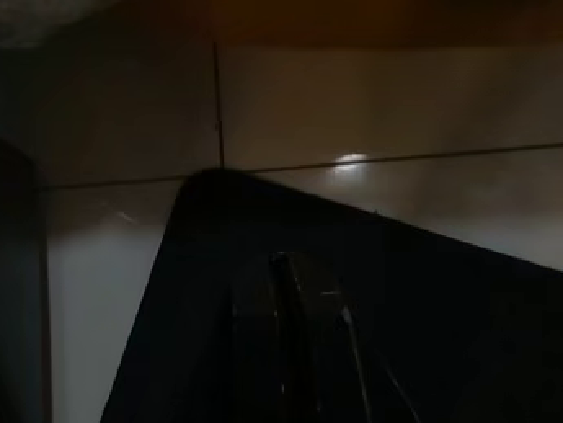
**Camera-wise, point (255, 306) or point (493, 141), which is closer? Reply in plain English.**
Of point (255, 306) and point (493, 141), the lower depth value goes to point (255, 306).

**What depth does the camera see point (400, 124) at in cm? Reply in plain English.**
Seen from the camera, point (400, 124) lies at a depth of 64.5 cm.

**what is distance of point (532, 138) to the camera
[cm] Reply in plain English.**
From where the picture was taken, point (532, 138) is about 63.7 cm away.

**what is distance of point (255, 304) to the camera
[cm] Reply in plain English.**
In this image, the depth of point (255, 304) is roughly 8.3 cm.

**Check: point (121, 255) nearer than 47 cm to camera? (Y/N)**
N.

